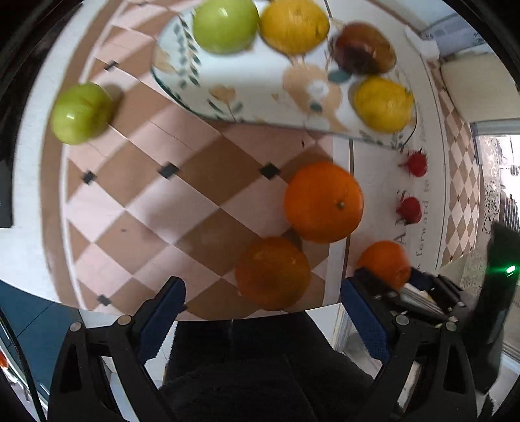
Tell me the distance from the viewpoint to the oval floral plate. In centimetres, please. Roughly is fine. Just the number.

14

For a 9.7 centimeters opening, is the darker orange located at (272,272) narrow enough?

yes

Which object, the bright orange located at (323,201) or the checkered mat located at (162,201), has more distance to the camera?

checkered mat

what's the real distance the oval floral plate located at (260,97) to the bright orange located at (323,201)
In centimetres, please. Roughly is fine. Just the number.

10

